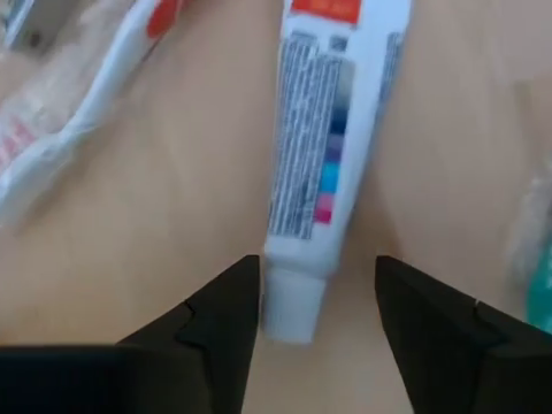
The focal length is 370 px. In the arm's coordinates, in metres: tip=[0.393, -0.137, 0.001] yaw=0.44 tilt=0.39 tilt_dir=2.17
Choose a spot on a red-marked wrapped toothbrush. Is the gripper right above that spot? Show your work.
Red-marked wrapped toothbrush: pixel (64, 127)
Spot straight below the gripper: (320, 275)
Offset right in the image ≈ -0.075 m
Offset up in the image ≈ 0.044 m
Image right, in the arm's axes = (cos(yaw), sin(yaw)) = (cos(0.44), sin(0.44)) = (0.905, 0.426)
Image up, in the arm's axes = (-sin(yaw), cos(yaw)) = (-0.426, 0.905)
Move = offset right × image right + offset up × image up = -0.075 × (0.905, 0.426) + 0.044 × (-0.426, 0.905) = (-0.087, 0.008) m
New position = tip + move = (0.393, -0.137) + (-0.087, 0.008) = (0.306, -0.129) m
Distance to move = √((-0.087)² + 0.008²) = 0.087 m
Lined up (within 0.02 m)? 0.087 ≥ 0.02, so no
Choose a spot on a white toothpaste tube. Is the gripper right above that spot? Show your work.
White toothpaste tube: pixel (329, 127)
Spot straight below the gripper: (320, 275)
Offset right in the image ≈ 0.002 m
Offset up in the image ≈ 0.039 m
Image right, in the arm's axes = (cos(yaw), sin(yaw)) = (cos(0.44), sin(0.44)) = (0.905, 0.426)
Image up, in the arm's axes = (-sin(yaw), cos(yaw)) = (-0.426, 0.905)
Move = offset right × image right + offset up × image up = 0.002 × (0.905, 0.426) + 0.039 × (-0.426, 0.905) = (-0.015, 0.036) m
New position = tip + move = (0.393, -0.137) + (-0.015, 0.036) = (0.378, -0.101) m
Distance to move = √((-0.015)² + 0.036²) = 0.039 m
Lined up (within 0.02 m)? 0.039 ≥ 0.02, so no
